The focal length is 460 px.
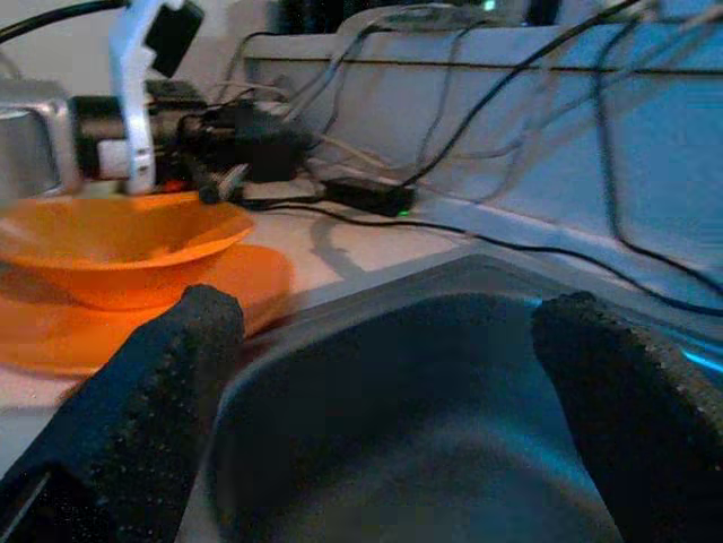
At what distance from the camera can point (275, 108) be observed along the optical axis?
30.01 inches

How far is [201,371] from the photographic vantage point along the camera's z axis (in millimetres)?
80

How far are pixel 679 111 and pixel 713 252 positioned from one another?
126mm

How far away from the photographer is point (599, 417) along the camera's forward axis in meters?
0.081

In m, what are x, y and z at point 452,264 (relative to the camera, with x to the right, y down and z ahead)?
(0.100, -0.001, 0.491)

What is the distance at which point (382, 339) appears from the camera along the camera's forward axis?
0.401 metres

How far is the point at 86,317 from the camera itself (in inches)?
13.34

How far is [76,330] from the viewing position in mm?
322

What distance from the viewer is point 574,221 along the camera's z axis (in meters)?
0.487

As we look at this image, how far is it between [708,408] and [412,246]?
0.477 m

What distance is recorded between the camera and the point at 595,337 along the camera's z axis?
81 mm

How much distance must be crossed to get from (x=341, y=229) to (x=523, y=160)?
231 mm

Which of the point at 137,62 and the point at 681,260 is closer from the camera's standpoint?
the point at 137,62

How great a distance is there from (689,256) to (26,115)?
51.0cm

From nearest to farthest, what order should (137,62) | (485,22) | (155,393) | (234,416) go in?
(155,393)
(137,62)
(234,416)
(485,22)

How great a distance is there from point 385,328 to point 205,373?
0.326 metres

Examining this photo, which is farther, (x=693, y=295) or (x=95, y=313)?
(x=693, y=295)

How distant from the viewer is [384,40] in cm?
60.9

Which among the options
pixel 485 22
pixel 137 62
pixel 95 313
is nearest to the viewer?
pixel 137 62

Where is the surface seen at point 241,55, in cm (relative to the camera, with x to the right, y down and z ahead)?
(-23.7, -41.7, 90.3)

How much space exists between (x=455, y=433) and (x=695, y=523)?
42.7cm

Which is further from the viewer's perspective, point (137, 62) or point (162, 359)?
point (137, 62)

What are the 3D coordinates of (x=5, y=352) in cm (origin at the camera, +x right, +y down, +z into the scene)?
(-22.8, 5.6, 29.1)
